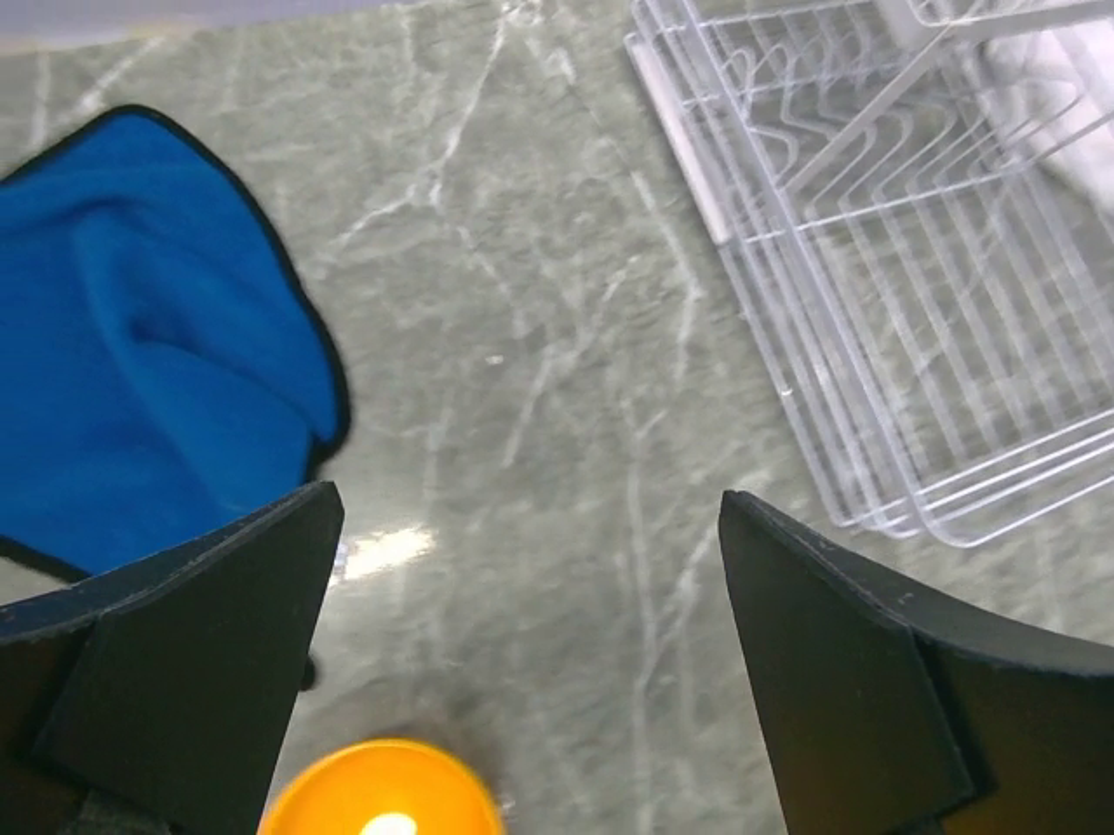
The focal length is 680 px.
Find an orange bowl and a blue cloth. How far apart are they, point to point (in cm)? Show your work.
Orange bowl: pixel (382, 797), depth ~ 33.5 cm
Blue cloth: pixel (159, 366), depth ~ 35.0 cm
Gap in the image plane ~ 24.6 cm
Depth gap = 35.0 - 33.5 = 1.5 cm
Total distance = sqrt(gap in the image plane**2 + depth gap**2) = sqrt(24.6**2 + 1.5**2) = 24.6 cm
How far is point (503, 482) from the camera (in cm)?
40.6
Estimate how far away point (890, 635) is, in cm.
7.5
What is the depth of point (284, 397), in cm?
38.4
